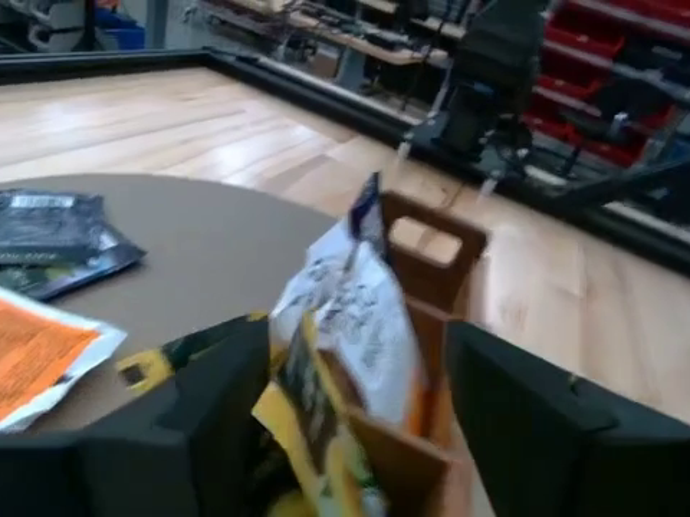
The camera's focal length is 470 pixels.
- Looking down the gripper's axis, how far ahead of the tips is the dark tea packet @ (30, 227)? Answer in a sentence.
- That'd be 0.146 meters.
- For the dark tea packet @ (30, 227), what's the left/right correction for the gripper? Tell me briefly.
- Looks like 0.166 meters to the left.
